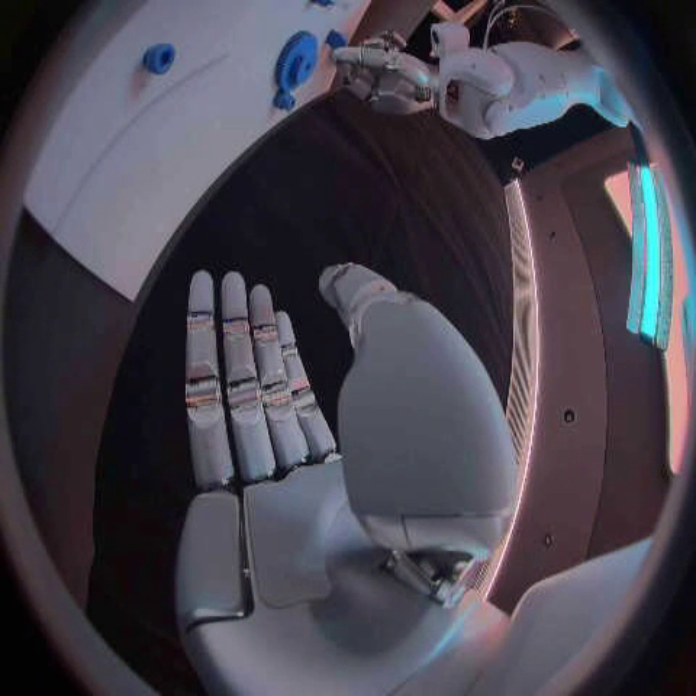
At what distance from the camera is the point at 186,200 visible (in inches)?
5.03

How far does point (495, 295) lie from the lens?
3.468ft

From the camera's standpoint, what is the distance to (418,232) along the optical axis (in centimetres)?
81.8

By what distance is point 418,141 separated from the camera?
933 millimetres

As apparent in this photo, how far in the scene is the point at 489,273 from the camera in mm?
1051

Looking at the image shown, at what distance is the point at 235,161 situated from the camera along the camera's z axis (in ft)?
0.545

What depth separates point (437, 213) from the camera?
35.20 inches

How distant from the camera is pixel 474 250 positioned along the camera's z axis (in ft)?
3.301

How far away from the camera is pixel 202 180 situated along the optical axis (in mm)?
133
